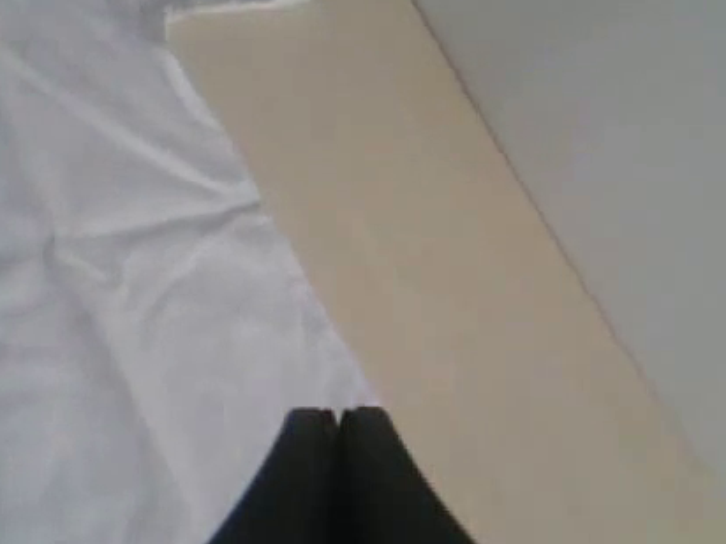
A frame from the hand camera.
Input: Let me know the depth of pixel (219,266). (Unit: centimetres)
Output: 41.5 centimetres
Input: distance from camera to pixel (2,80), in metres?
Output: 0.375 metres
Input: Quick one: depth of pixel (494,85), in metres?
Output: 0.514 metres
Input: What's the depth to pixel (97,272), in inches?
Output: 15.1 inches
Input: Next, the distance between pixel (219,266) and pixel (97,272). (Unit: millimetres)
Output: 59 millimetres
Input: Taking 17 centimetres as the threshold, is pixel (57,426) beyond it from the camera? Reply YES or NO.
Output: YES
